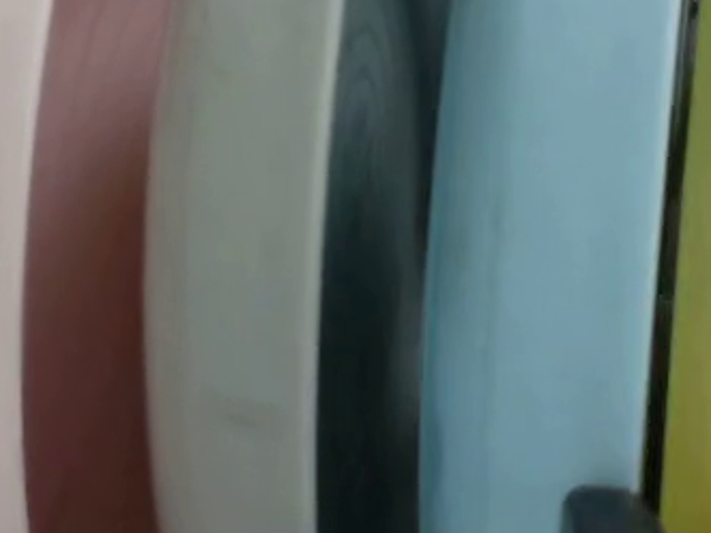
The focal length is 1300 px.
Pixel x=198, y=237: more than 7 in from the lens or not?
no
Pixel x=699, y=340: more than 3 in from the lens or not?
yes
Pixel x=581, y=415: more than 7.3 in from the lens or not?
no
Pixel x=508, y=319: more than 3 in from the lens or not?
yes
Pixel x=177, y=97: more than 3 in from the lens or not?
yes
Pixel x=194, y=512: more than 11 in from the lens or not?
no
